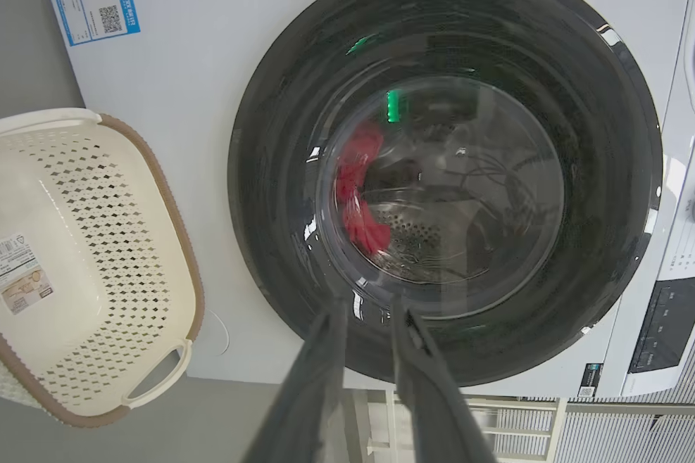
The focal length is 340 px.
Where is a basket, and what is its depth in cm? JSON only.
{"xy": [167, 211], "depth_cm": 41.2}
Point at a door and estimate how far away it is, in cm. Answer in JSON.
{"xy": [267, 175], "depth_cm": 36.5}
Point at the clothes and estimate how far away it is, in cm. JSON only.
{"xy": [353, 203], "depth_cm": 47.6}
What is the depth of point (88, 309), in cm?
42.7
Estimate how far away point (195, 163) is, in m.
0.409
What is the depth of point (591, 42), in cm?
26.9
